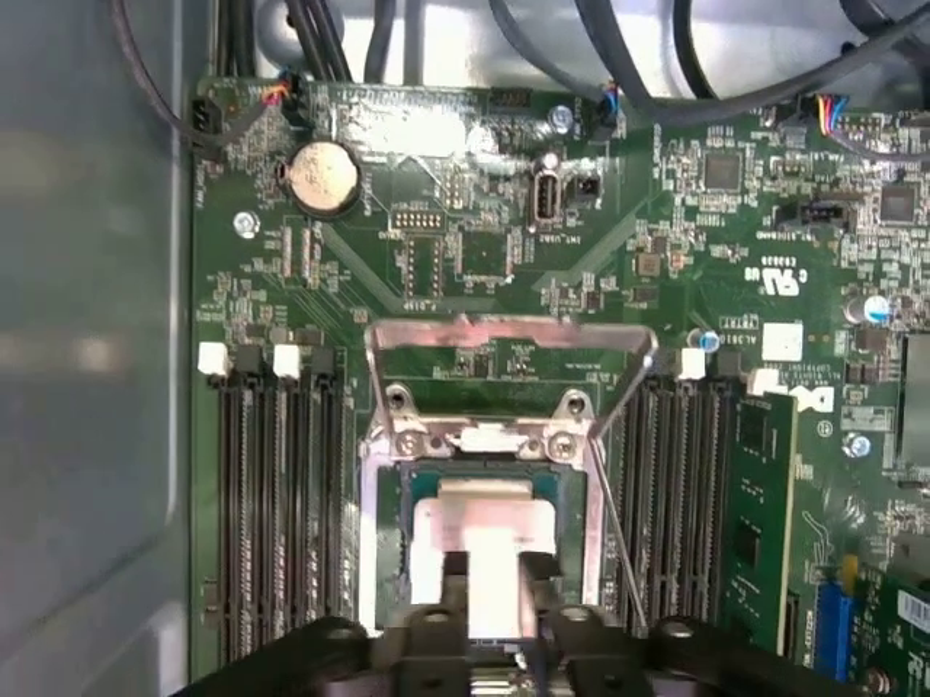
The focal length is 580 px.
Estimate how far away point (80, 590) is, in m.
0.128
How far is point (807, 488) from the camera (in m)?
0.186
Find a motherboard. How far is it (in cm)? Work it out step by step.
Pixel: (766, 250)
Edge pixels: (192, 380), (907, 380)
Size in the image = 907 - 192 = 715 px
Actual size ≈ 22.8 cm
Distance = focal length × actual size / size in the image = 580 × 22.8 / 715 = 18.5 cm
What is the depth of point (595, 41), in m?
0.134
